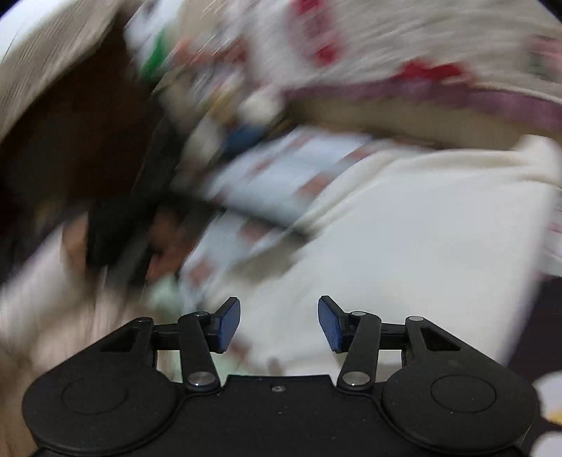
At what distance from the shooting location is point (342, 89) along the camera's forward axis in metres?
0.57

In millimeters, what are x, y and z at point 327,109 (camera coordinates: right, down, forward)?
(138, -385, 684)

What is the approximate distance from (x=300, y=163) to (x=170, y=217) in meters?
0.42

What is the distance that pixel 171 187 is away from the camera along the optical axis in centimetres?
19.2

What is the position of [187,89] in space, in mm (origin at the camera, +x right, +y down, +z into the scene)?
(-341, -559, 800)

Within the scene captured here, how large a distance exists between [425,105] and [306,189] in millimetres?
296

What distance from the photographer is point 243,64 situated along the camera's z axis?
0.76 m

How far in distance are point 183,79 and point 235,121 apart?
1.011 feet

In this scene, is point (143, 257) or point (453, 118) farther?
point (453, 118)

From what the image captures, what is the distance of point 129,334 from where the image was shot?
3.04 inches

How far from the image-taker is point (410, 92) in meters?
0.40

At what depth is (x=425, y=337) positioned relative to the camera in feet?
0.26

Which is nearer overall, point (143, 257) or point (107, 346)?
point (107, 346)

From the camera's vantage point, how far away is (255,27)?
609 millimetres

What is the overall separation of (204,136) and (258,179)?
25.7 cm

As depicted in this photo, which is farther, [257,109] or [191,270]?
[257,109]

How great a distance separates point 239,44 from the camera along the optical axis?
715mm

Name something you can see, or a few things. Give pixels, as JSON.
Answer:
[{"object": "garment", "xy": [422, 246]}]
